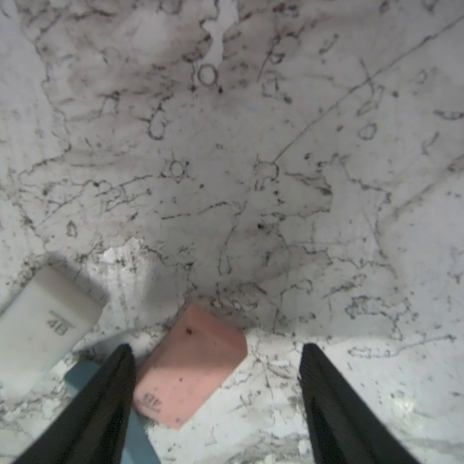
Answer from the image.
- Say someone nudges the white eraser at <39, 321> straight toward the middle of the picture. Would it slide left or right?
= right
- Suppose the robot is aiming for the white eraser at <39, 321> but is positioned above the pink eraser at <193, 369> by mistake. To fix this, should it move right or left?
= left
